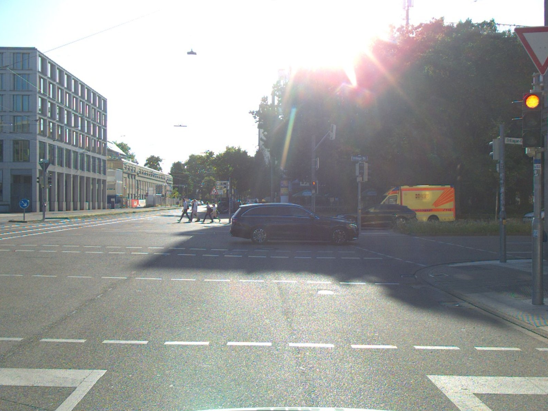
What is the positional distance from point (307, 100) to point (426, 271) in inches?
1374

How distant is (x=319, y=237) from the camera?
20414 mm

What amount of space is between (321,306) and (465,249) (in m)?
11.5

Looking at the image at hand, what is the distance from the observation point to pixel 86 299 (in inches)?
343

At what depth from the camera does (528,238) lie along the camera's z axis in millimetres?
22676

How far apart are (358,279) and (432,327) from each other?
4559 mm

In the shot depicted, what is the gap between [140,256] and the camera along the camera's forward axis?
15.4 meters

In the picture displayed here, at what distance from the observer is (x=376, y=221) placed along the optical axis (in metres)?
32.3

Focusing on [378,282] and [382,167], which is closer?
[378,282]

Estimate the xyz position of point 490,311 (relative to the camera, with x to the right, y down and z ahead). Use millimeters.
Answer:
(3316, 1550, 8475)

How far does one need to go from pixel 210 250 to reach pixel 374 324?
427 inches

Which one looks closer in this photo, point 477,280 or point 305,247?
point 477,280

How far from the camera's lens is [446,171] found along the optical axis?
51.7 metres

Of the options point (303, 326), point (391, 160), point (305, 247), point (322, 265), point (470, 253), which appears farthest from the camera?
point (391, 160)

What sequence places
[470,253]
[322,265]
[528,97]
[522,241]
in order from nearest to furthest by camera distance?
1. [528,97]
2. [322,265]
3. [470,253]
4. [522,241]

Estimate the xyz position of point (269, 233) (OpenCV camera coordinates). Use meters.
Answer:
(-0.18, 0.99, 20.32)

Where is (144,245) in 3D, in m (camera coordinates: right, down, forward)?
(-4.49, 1.31, 19.12)

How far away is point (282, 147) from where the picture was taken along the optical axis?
48.7 metres

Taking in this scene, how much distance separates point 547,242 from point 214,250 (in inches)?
381

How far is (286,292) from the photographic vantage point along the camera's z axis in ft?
32.2

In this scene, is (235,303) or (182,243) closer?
(235,303)

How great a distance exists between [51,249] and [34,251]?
90cm

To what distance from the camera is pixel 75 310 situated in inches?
312
